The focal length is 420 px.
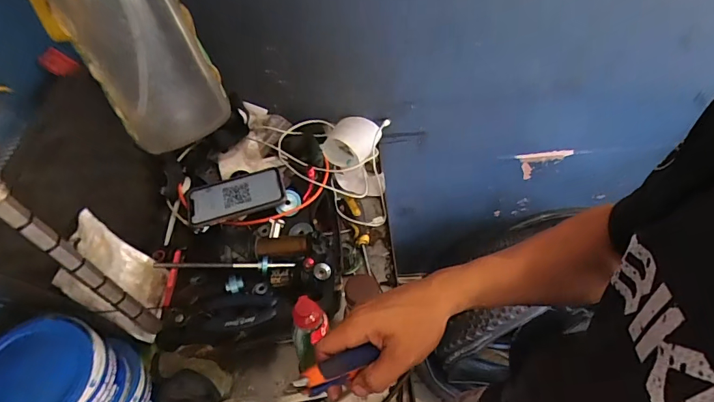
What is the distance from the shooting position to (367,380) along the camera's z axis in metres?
0.372

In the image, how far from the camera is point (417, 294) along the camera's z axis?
38.2 cm

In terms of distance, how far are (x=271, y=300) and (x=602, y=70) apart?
0.800 meters

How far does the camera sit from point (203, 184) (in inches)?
28.48

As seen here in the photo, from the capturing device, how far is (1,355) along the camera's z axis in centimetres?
38.4

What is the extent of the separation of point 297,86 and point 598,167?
0.758m

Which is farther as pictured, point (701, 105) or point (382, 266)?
point (701, 105)

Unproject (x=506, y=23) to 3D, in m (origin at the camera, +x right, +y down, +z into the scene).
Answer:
(0.253, -0.299, 0.710)

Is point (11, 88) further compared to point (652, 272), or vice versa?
point (11, 88)

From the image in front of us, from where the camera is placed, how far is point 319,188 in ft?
2.266

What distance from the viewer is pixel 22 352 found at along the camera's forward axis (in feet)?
1.278

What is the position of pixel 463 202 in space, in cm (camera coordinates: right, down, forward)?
(26.4, 0.5, 103.7)

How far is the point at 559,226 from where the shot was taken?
1.443 feet

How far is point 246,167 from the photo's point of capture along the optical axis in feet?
2.354

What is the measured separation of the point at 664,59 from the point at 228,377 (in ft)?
3.318

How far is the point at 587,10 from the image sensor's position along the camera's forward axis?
75.3 cm

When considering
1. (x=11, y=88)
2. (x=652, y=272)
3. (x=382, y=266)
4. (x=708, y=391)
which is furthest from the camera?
(x=382, y=266)

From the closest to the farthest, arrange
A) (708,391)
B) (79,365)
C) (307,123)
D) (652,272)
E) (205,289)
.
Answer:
(708,391)
(652,272)
(79,365)
(205,289)
(307,123)

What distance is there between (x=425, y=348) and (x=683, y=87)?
0.932 metres

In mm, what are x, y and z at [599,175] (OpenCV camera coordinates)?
(606, -63, 1045)

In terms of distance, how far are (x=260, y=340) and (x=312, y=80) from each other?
0.449 meters

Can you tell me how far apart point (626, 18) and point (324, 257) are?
727mm

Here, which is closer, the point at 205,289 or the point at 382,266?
the point at 205,289
